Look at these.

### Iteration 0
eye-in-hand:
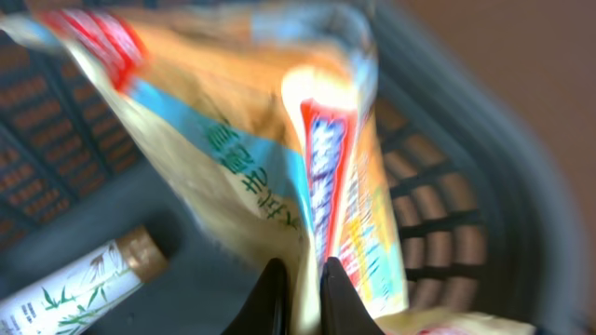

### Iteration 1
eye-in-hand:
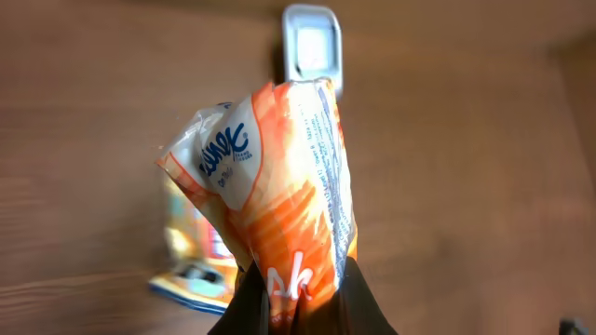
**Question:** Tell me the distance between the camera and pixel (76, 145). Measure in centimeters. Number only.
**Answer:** 38.2

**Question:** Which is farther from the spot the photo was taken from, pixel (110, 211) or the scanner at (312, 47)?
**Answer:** scanner at (312, 47)

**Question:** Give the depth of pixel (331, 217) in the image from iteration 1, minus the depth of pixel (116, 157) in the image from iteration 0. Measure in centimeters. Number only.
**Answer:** -21.8

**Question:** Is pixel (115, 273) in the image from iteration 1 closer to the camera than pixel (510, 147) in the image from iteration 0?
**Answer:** no

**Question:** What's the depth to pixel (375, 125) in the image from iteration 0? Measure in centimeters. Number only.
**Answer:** 21.7

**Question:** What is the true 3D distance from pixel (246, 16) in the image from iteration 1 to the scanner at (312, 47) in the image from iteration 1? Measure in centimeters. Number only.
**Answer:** 14.7

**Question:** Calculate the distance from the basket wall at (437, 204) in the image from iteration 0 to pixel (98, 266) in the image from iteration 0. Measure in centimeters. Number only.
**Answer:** 27.5

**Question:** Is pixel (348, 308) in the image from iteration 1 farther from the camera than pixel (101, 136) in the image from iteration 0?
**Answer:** no

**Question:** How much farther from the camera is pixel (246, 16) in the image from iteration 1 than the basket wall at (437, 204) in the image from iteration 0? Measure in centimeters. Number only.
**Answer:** 29.2

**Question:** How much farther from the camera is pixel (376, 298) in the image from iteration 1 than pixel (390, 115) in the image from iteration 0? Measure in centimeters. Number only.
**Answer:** 28.2

